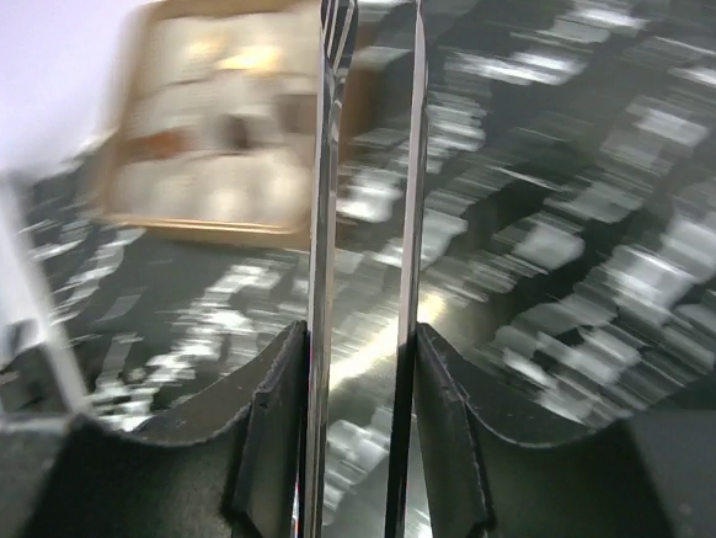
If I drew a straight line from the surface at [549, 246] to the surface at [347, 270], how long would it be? roughly 13.5 cm
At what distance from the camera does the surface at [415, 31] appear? The depth is 36.4 cm.
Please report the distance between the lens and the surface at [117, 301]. Looks like 41.4 cm.
